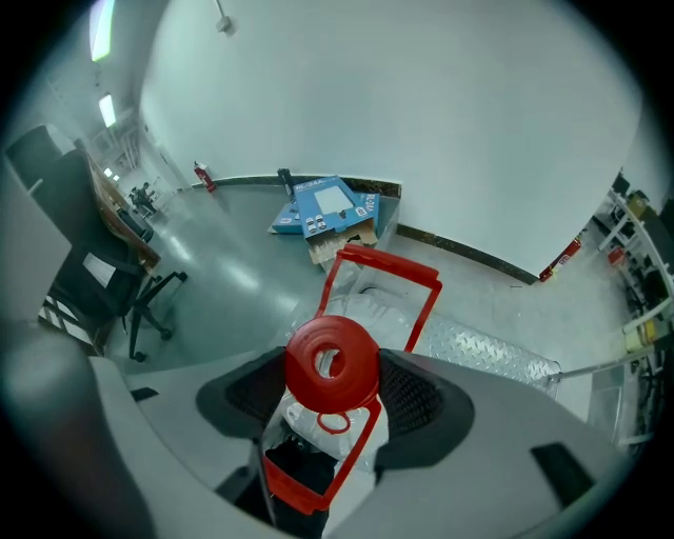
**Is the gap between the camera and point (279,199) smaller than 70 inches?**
Yes

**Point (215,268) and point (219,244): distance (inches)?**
About 8 inches

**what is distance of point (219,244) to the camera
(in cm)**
About 90 centimetres

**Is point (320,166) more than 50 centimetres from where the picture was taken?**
Yes

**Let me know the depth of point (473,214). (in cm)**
About 66 centimetres

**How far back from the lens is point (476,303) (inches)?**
About 28 inches

